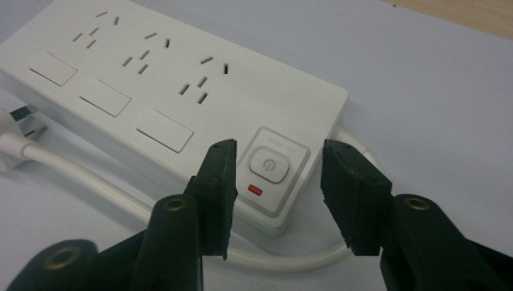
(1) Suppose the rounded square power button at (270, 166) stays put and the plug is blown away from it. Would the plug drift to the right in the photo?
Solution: no
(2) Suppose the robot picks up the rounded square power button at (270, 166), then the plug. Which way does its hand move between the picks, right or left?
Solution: left
